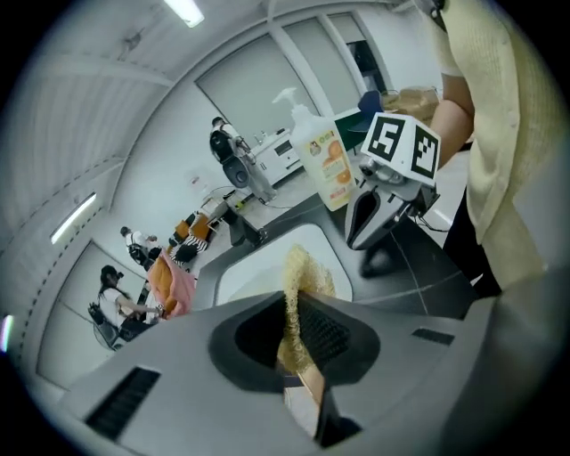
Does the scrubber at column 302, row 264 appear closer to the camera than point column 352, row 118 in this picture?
yes

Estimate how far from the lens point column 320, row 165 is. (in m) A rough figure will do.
0.27 m

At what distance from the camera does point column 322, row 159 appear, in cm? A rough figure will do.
27 cm

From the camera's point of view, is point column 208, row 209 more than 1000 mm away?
yes

